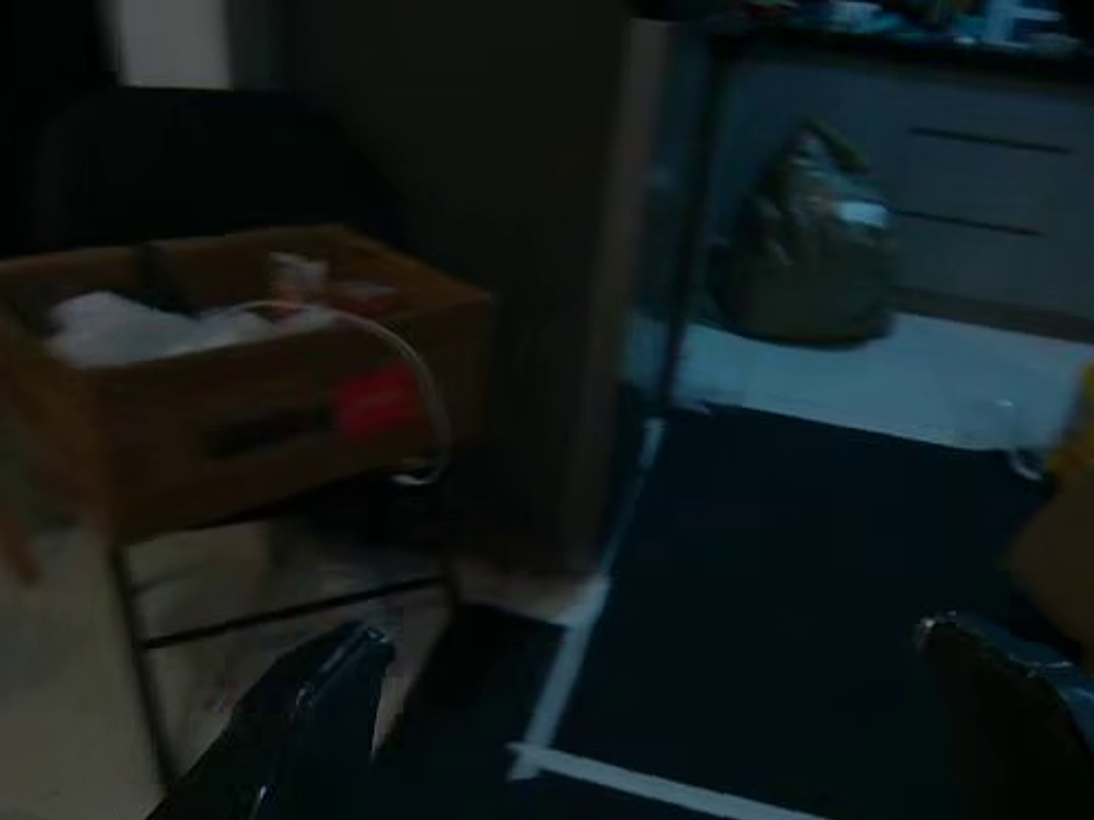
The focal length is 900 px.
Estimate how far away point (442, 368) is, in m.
0.97
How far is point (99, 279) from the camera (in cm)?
95.4
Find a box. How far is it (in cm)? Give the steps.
Location: (172, 444)
Opposite edges: (10, 416), (489, 296)
Span in the image = sqrt((489 - 10)^2 + (416 - 296)^2) = 494 px
Real span: about 49.3 cm
Depth = focal length * real span / span in the image = 900 * 49.3 / 494 = 89.8 cm
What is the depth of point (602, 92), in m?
1.09
